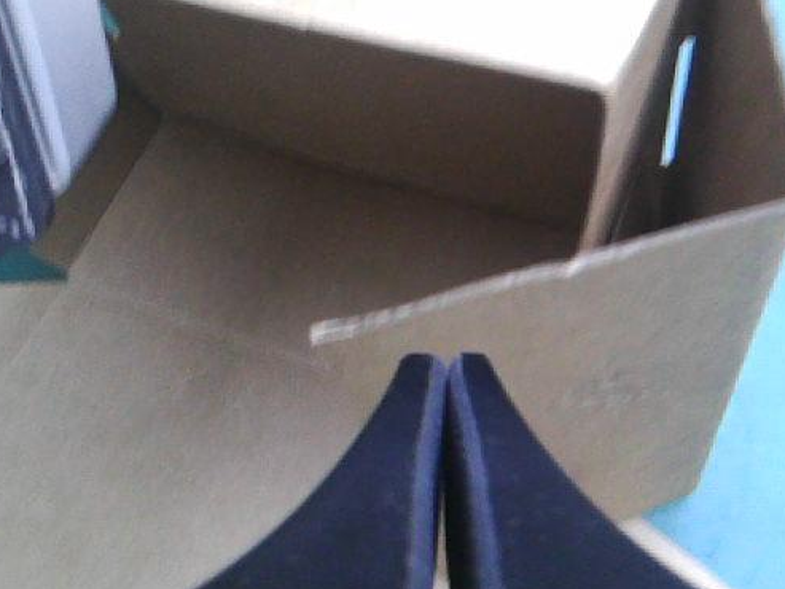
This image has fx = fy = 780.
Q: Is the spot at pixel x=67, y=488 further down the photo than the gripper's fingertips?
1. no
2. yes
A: 2.
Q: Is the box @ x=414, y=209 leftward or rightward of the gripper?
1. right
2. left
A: 2.
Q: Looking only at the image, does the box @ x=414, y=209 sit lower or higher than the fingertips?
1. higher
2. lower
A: 1.
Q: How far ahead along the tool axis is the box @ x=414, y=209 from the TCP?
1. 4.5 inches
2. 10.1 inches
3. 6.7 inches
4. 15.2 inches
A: 2.
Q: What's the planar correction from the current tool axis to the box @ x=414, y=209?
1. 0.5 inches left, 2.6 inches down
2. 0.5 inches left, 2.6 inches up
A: 1.
